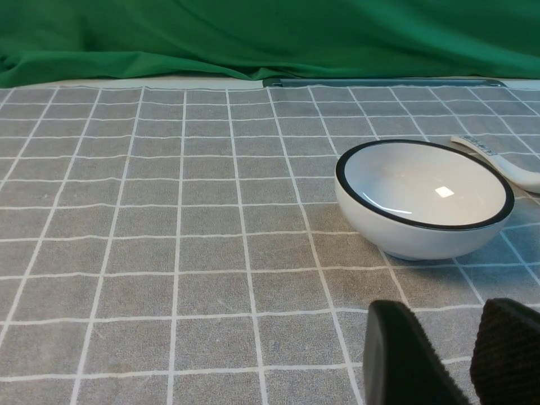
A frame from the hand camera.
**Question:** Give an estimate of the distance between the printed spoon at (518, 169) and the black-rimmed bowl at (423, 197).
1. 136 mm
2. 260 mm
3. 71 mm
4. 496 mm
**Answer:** 1

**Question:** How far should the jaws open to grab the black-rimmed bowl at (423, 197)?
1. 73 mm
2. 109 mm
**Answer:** 2

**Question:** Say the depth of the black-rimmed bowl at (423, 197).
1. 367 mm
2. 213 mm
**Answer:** 1

